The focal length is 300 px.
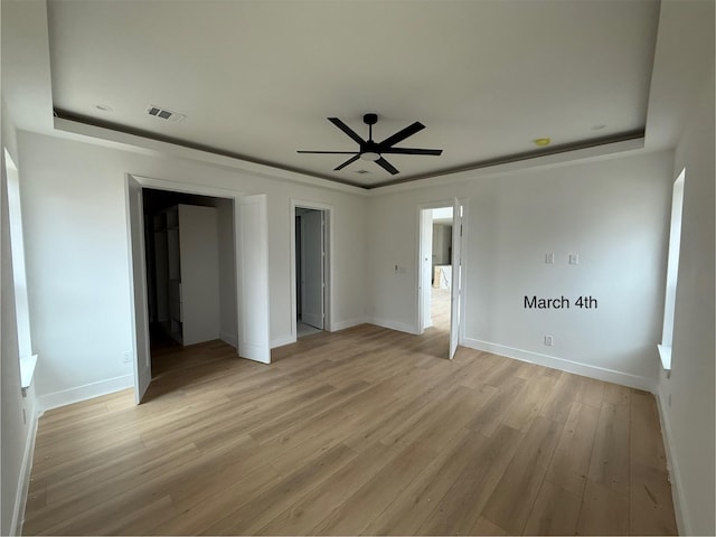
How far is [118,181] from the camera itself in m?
3.12

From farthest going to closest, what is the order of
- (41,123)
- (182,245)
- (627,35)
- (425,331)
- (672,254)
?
1. (425,331)
2. (182,245)
3. (672,254)
4. (41,123)
5. (627,35)

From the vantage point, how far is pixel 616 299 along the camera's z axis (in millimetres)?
3367

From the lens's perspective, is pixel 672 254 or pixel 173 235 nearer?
pixel 672 254

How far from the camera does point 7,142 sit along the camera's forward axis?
2.17 m

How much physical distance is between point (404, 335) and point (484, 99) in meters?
3.74

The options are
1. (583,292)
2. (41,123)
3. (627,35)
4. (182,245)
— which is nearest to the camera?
(627,35)

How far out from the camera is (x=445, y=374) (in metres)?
3.60

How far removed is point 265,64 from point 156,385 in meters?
3.31

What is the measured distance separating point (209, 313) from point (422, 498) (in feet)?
13.5

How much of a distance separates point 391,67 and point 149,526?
10.0 feet

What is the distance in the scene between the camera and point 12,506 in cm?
158

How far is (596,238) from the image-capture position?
3449 mm

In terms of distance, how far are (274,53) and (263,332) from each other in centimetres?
303

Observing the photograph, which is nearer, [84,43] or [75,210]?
[84,43]

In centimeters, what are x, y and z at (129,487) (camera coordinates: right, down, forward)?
(-144, 138, 191)

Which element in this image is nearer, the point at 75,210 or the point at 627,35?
the point at 627,35

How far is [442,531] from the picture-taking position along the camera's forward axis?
161 centimetres

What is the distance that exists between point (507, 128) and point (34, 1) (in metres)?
3.34

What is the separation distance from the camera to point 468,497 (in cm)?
184

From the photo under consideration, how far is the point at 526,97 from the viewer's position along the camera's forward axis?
239cm

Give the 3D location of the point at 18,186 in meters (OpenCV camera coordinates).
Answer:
(-2.90, -0.70, 2.59)

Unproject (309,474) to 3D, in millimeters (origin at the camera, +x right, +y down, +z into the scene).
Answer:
(-324, 1374, 2021)
